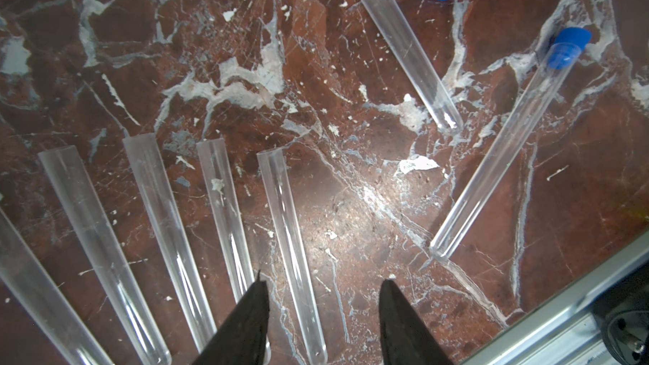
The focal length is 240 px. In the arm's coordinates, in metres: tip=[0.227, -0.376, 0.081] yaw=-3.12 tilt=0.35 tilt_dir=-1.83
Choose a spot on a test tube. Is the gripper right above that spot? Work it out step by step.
Test tube: at (62, 162)
Where the gripper would land: (313, 222)
Error right in the image ≈ -0.147 m
Error up in the image ≈ 0.042 m
Image right, in the arm's axes = (cos(yaw), sin(yaw)) = (cos(-3.12), sin(-3.12)) = (-1.000, -0.022)
Image up, in the arm's axes = (-sin(yaw), cos(yaw)) = (0.022, -1.000)
Move = error right × image right + error up × image up = -0.147 × (-1.000, -0.022) + 0.042 × (0.022, -1.000) = (0.148, -0.039) m
Goal = tip + move = (0.227, -0.376) + (0.148, -0.039) = (0.375, -0.415) m
Distance to move = √(0.148² + (-0.039)²) = 0.153 m
Lined up (within 0.02 m)? 0.153 ≥ 0.02, so no
